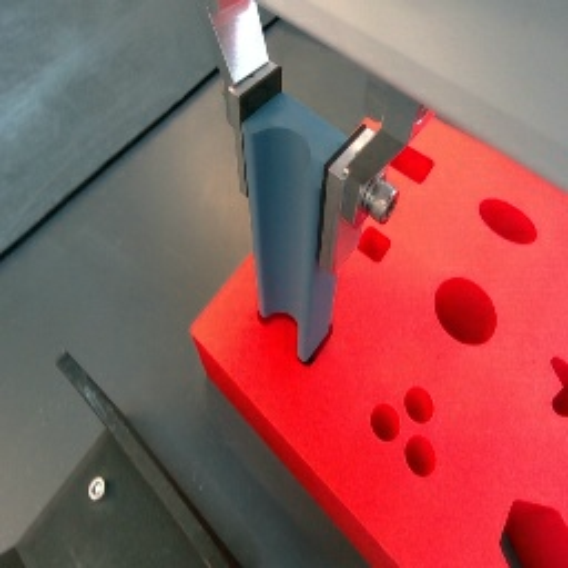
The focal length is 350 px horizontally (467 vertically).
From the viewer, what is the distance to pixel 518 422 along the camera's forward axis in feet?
0.572

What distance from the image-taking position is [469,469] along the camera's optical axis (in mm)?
166

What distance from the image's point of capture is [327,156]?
0.117 meters

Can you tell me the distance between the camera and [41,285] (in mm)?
286

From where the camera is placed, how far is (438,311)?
0.229m

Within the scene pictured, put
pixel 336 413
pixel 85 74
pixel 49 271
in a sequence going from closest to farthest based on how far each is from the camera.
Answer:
pixel 336 413 < pixel 49 271 < pixel 85 74

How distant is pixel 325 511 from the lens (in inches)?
7.91

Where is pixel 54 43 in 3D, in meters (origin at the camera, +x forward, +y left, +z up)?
(0.319, 0.208, 0.168)

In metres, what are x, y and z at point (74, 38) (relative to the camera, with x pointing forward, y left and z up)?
(0.328, 0.194, 0.176)

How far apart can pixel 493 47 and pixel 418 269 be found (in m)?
0.167

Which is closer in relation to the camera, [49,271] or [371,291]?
[371,291]

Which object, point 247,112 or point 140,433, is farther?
point 140,433

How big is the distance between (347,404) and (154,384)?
138 mm

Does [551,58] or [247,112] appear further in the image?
[247,112]

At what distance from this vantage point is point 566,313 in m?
0.200

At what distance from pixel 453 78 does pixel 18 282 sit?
33.6 cm

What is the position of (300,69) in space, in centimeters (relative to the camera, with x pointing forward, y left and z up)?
(40.1, -2.7, 18.7)

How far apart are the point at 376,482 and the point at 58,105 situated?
0.354 meters

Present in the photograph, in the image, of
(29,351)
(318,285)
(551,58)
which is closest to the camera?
(551,58)

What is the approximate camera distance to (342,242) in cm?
12.7

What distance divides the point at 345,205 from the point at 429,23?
0.165ft

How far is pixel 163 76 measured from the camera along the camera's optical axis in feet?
1.213
